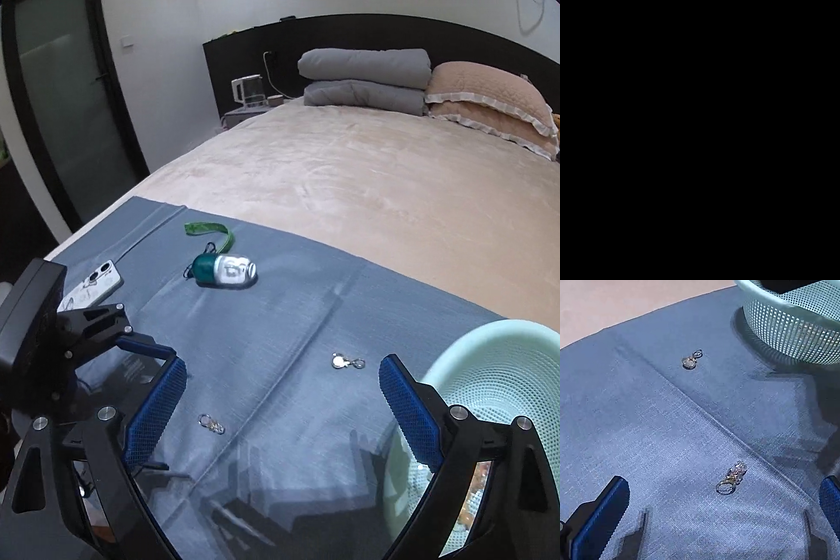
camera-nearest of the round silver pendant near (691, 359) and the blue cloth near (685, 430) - The blue cloth
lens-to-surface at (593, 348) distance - 0.246 meters
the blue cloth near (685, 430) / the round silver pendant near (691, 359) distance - 0.088 meters
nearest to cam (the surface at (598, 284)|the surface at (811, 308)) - The surface at (811, 308)
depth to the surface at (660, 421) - 0.183 meters
